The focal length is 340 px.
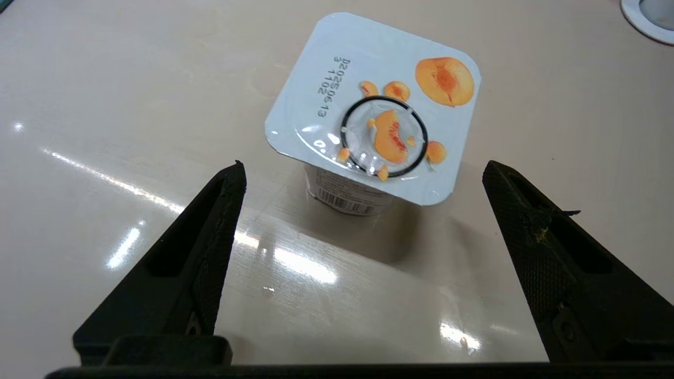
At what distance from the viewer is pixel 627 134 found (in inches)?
7.66

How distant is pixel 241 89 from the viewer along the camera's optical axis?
0.195m

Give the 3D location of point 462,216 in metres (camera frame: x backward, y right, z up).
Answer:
(-0.171, 0.062, -0.012)

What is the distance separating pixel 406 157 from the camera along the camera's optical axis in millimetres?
110

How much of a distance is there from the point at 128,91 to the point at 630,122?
0.941 feet

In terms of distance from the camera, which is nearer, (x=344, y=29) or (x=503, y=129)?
(x=344, y=29)

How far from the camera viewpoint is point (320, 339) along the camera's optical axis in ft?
0.479

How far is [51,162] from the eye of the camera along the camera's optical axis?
6.78 inches

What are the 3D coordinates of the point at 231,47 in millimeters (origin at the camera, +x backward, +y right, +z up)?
(-207, -64, 87)

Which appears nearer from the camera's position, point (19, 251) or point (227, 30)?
point (19, 251)

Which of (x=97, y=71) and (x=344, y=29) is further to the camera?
(x=97, y=71)

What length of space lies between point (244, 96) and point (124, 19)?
3.85 inches

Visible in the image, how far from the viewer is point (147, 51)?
202 mm

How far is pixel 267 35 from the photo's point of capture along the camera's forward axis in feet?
0.696

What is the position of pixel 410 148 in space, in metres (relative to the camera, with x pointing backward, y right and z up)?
(-0.112, 0.024, 0.014)

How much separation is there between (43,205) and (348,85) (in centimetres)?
15.6

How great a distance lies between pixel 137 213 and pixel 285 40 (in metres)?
0.130

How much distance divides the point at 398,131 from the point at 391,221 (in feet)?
0.212

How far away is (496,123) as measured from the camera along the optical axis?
19.3 centimetres

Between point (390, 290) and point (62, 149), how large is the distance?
17.9 cm

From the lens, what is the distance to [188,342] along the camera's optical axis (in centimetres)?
5.8
